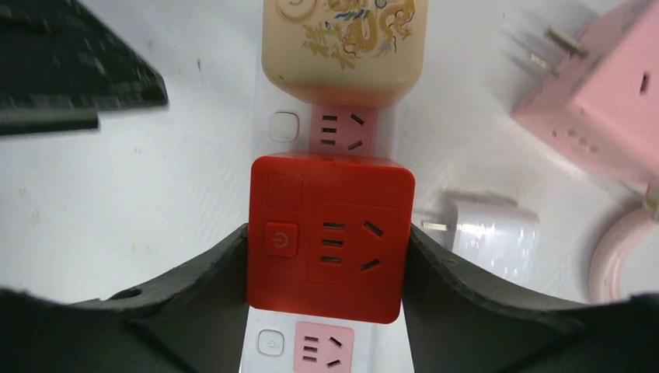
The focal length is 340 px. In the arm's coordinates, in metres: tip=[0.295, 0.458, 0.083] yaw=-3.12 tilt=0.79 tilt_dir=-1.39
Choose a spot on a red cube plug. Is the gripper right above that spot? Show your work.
Red cube plug: at (329, 234)
Going straight down, the gripper lands at: (327, 224)
Gap right in the picture ≈ 0.006 m
Gap up in the picture ≈ 0.004 m
Picture right, in the arm's axes = (cos(yaw), sin(yaw)) = (cos(-3.12), sin(-3.12)) = (-1.000, -0.022)
Picture up, in the arm's axes = (-sin(yaw), cos(yaw)) = (0.022, -1.000)
Move = gap right · picture right + gap up · picture up = 0.006 · (-1.000, -0.022) + 0.004 · (0.022, -1.000) = (-0.006, -0.004) m
Goal = tip + move = (0.295, 0.458) + (-0.006, -0.004) = (0.289, 0.454) m
Length of the move = √((-0.006)² + (-0.004)²) = 0.007 m
Lined up (within 0.02 m)? 0.007 < 0.02, so yes
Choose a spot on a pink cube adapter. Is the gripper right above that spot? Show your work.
Pink cube adapter: at (598, 116)
Going straight down, the gripper lands at: (327, 224)
Gap right in the picture ≈ 0.107 m
Gap up in the picture ≈ 0.046 m
Picture right, in the arm's axes = (cos(yaw), sin(yaw)) = (cos(-3.12), sin(-3.12)) = (-1.000, -0.022)
Picture up, in the arm's axes = (-sin(yaw), cos(yaw)) = (0.022, -1.000)
Move = gap right · picture right + gap up · picture up = 0.107 · (-1.000, -0.022) + 0.046 · (0.022, -1.000) = (-0.106, -0.048) m
Goal = tip + move = (0.295, 0.458) + (-0.106, -0.048) = (0.189, 0.410) m
Length of the move = √((-0.106)² + (-0.048)²) = 0.116 m
Lined up (within 0.02 m)? 0.116 ≥ 0.02, so no
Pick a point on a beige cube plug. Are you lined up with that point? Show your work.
Beige cube plug: at (343, 47)
Going straight down, the gripper lands at: (327, 224)
Gap right in the picture ≈ 0.010 m
Gap up in the picture ≈ 0.067 m
Picture right, in the arm's axes = (cos(yaw), sin(yaw)) = (cos(-3.12), sin(-3.12)) = (-1.000, -0.022)
Picture up, in the arm's axes = (-sin(yaw), cos(yaw)) = (0.022, -1.000)
Move = gap right · picture right + gap up · picture up = 0.010 · (-1.000, -0.022) + 0.067 · (0.022, -1.000) = (-0.009, -0.067) m
Goal = tip + move = (0.295, 0.458) + (-0.009, -0.067) = (0.286, 0.391) m
Length of the move = √((-0.009)² + (-0.067)²) = 0.068 m
Lined up (within 0.02 m)? 0.068 ≥ 0.02, so no
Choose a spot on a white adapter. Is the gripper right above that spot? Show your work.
White adapter: at (485, 234)
Going straight down, the gripper lands at: (327, 224)
Gap right in the picture ≈ 0.077 m
Gap up in the picture ≈ -0.011 m
Picture right, in the arm's axes = (cos(yaw), sin(yaw)) = (cos(-3.12), sin(-3.12)) = (-1.000, -0.022)
Picture up, in the arm's axes = (-sin(yaw), cos(yaw)) = (0.022, -1.000)
Move = gap right · picture right + gap up · picture up = 0.077 · (-1.000, -0.022) + (-0.011) · (0.022, -1.000) = (-0.077, 0.009) m
Goal = tip + move = (0.295, 0.458) + (-0.077, 0.009) = (0.218, 0.467) m
Length of the move = √((-0.077)² + 0.009²) = 0.078 m
Lined up (within 0.02 m)? 0.078 ≥ 0.02, so no
